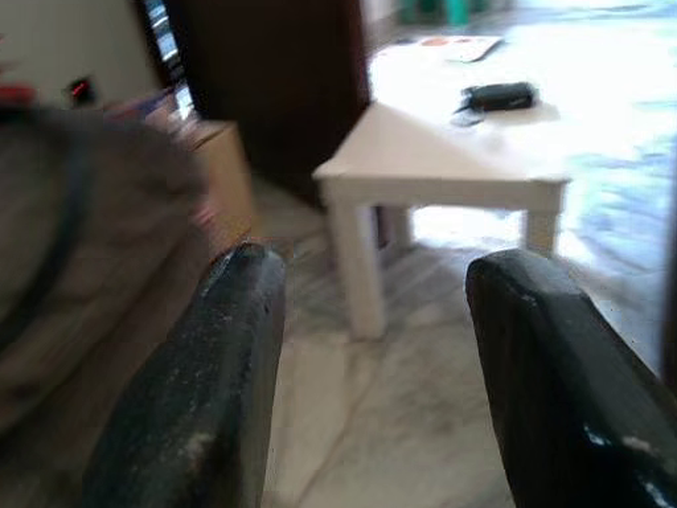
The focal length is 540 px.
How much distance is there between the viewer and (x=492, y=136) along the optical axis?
831 millimetres

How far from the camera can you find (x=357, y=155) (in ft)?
2.804

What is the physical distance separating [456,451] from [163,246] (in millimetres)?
593

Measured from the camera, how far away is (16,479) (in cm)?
37.0

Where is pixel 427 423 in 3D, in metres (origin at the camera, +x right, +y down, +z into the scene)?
(0.140, 0.267, 0.854)

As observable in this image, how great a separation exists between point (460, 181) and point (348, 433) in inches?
16.92

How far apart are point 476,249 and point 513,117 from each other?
36.9cm

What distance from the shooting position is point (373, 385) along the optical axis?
92.5cm

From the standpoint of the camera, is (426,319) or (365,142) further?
(426,319)

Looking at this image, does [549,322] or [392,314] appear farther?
[392,314]

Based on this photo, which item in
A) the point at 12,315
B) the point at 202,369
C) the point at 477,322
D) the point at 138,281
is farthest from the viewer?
the point at 138,281

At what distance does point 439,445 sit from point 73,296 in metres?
0.636

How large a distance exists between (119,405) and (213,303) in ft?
0.059

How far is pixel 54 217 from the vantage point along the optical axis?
35.0 cm

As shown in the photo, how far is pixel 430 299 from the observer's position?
3.517 feet

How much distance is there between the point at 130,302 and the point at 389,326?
2.288ft

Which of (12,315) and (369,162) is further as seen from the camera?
(369,162)

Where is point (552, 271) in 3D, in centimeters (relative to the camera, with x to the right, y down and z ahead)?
(3.3, 0.3, 8.2)

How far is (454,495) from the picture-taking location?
772mm

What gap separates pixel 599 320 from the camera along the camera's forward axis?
0.070 metres

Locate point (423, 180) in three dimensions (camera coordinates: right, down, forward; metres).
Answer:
(0.124, -0.108, 0.782)

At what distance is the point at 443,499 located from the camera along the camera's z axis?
2.531 ft

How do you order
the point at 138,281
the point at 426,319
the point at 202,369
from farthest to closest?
1. the point at 426,319
2. the point at 138,281
3. the point at 202,369
